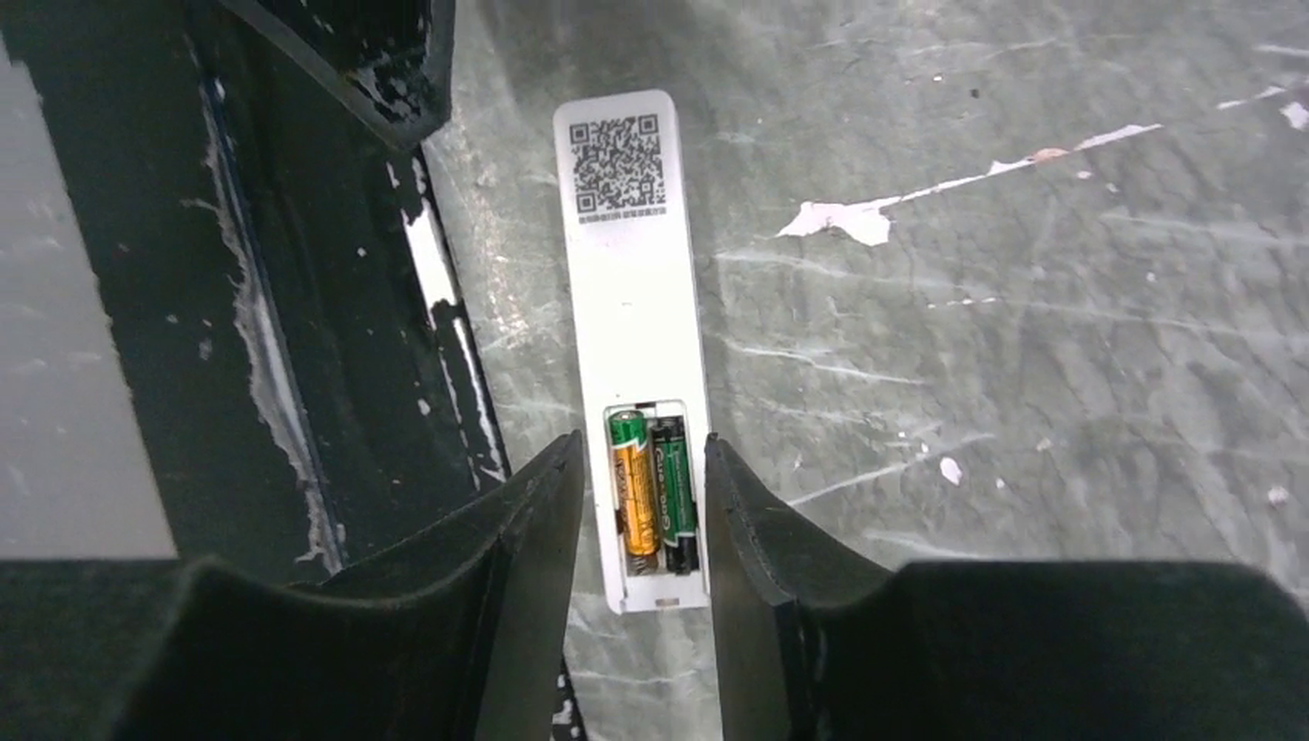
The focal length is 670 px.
Query: what is distance of the QR code label seen at (615, 142) to the camera
Result: It's 19 cm away.
